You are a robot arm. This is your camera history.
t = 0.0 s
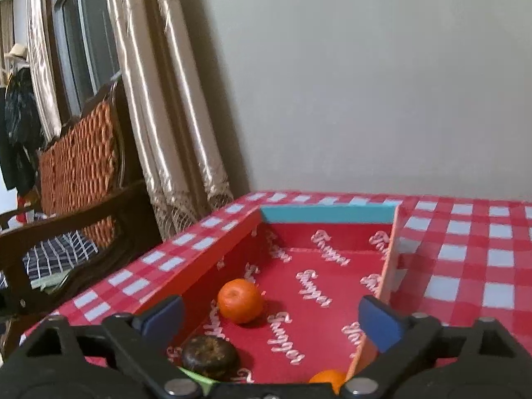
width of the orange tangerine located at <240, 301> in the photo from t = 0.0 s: 4.1 cm.
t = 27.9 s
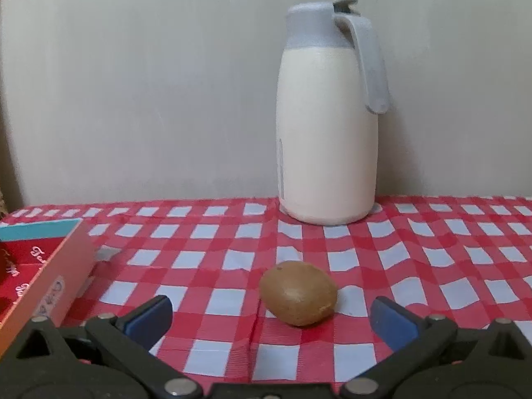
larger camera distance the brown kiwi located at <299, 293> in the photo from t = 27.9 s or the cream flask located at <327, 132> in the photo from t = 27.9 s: The cream flask.
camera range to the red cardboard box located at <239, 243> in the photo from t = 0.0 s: 32.7 cm.
